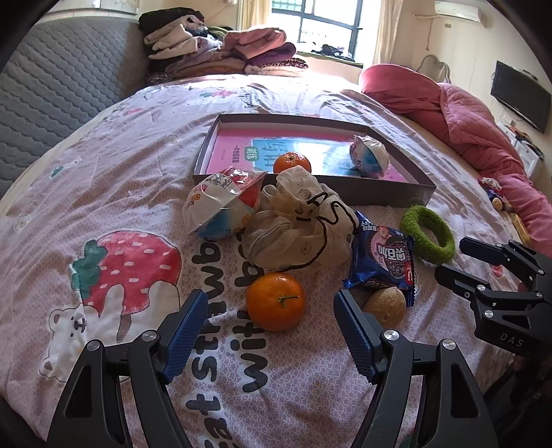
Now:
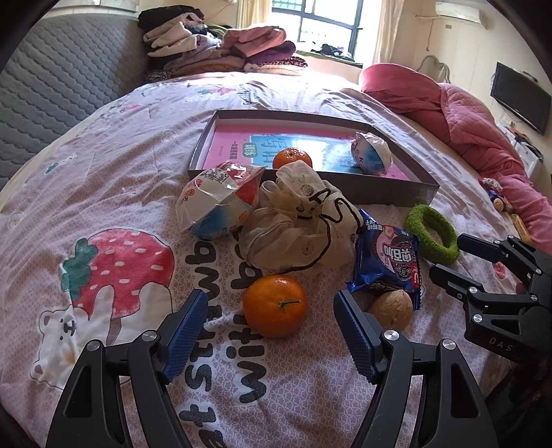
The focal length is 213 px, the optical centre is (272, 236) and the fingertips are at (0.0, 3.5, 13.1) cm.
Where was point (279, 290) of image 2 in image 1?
[279, 287]
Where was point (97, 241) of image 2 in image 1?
[106, 243]
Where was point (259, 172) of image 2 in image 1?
[261, 177]
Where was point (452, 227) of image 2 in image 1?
[447, 227]
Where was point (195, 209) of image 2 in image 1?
[201, 212]
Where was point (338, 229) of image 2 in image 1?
[334, 230]
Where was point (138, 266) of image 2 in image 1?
[146, 266]
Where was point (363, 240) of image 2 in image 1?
[359, 240]
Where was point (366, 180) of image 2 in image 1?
[363, 183]
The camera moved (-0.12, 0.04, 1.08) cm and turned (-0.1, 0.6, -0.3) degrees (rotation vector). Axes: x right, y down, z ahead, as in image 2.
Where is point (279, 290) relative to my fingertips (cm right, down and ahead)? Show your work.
Match in image 1: (279, 287)
Lens distortion: small
Corrected for the turn = (279, 287) rotated by (0.1, -0.6, 0.3) degrees = (276, 287)
Parallax in x = 276 - 279 = -3 px, too small to triangulate
Estimated depth ≈ 11.6 cm
Right of the camera = (x - centre x) * depth / focal length = (279 - 272) * 11.6 / 213 = 0.4 cm
Down from the camera = (y - centre y) * depth / focal length = (290 - 236) * 11.6 / 213 = 2.9 cm
From the fingertips = (right, down, depth) - fingertips = (0.4, 2.9, 11.6) - (0.0, 3.5, 13.1) = (0.4, -0.6, -1.5) cm
Would closing now pinch that exact spot? yes
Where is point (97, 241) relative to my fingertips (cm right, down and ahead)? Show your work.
Match in image 1: (106, 243)
Lens distortion: too large to triangulate
Estimated depth ≈ 14.2 cm
Right of the camera ≈ -15.5 cm
Down from the camera ≈ 0.5 cm
From the fingertips = (right, down, depth) - fingertips = (-15.5, 0.5, 14.2) - (0.0, 3.5, 13.1) = (-15.5, -3.0, 1.1) cm
Would closing now pinch that exact spot? no
